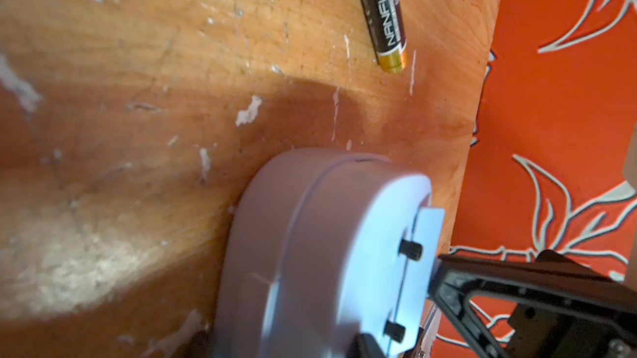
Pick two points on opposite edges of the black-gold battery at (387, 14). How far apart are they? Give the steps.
Physical size ≈ 1.4 cm
Endpoints: (366, 19), (400, 12)
Size in pixels = √((400 - 366)² + (19 - 12)²) = 35 px
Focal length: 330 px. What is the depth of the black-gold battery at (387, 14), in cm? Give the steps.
Distance from the camera = focal length × physical size / size in pixels = 330 × 1.4 / 35 = 13.2 cm
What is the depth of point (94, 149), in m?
0.06
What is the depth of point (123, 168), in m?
0.07
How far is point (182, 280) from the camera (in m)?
0.09
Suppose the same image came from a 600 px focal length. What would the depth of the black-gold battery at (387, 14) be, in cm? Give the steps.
Distance from the camera = focal length × physical size / size in pixels = 600 × 1.4 / 35 = 24.0 cm
